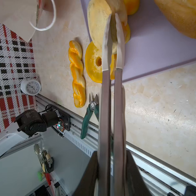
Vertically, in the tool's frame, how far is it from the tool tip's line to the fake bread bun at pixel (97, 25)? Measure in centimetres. Up by 10 centimetres
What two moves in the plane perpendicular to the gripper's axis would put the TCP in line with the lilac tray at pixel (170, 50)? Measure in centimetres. Right by 11 centimetres, then up by 7 centimetres
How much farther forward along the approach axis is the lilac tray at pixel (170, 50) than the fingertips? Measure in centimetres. 14 centimetres
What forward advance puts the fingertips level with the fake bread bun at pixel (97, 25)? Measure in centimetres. 12 centimetres
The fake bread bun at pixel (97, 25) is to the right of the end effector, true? No
